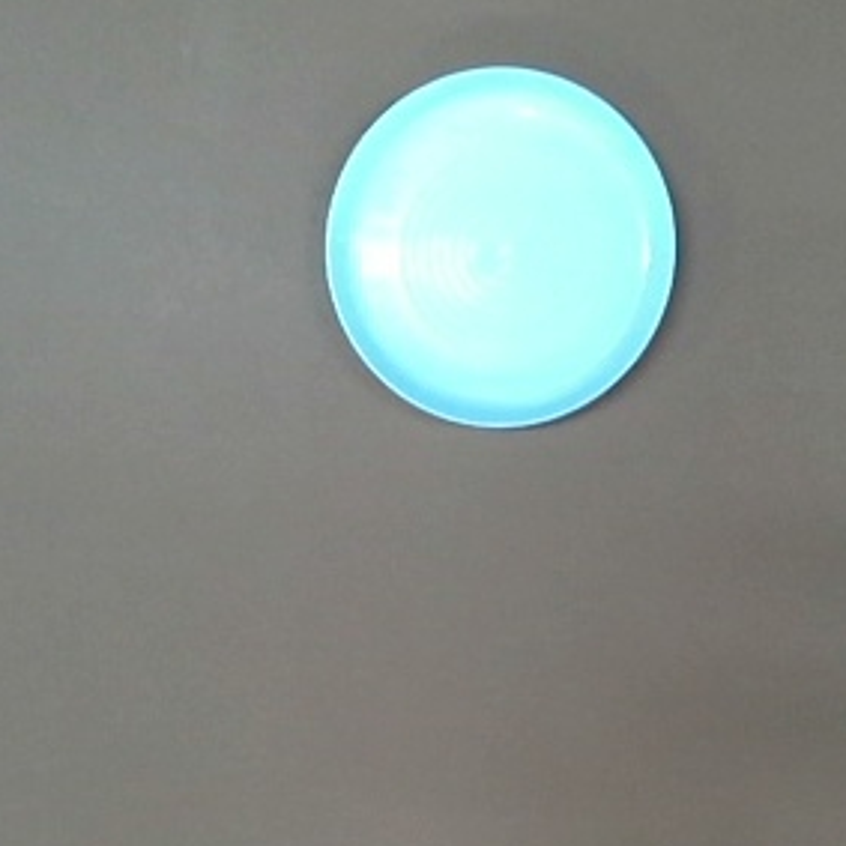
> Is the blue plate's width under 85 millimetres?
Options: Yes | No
No
